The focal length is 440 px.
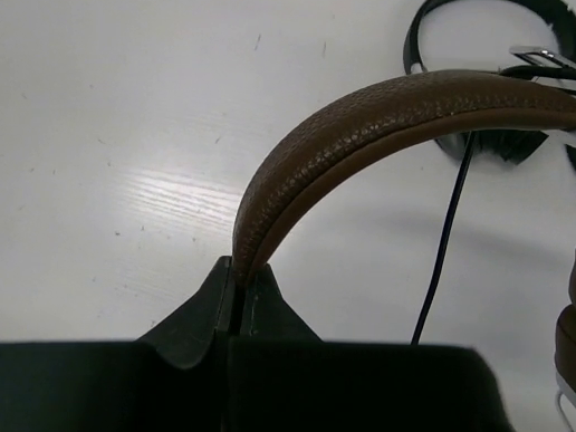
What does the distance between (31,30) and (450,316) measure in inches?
19.44

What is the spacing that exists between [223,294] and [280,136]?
0.322 m

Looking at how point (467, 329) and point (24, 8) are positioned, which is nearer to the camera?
point (467, 329)

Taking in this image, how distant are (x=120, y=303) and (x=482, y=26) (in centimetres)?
42.8

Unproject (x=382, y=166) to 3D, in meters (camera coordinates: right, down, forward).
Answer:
(0.086, -0.045, 0.410)

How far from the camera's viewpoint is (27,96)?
42.5 cm

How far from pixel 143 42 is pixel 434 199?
31.8 centimetres

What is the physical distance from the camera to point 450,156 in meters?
0.409

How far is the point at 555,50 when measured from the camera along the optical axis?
1.348 ft

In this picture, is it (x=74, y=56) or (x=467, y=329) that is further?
(x=74, y=56)

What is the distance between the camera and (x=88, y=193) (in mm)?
416

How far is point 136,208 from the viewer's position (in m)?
0.413

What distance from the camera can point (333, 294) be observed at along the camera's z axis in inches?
15.85

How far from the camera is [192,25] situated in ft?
1.396

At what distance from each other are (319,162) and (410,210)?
1.037 ft

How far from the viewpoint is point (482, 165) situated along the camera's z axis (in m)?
0.407

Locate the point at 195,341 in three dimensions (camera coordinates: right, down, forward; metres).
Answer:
(-0.017, 0.023, 0.078)

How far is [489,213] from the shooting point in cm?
40.4

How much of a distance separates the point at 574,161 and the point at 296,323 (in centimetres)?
40.5

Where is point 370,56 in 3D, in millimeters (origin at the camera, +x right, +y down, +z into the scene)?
(77, -150, 418)
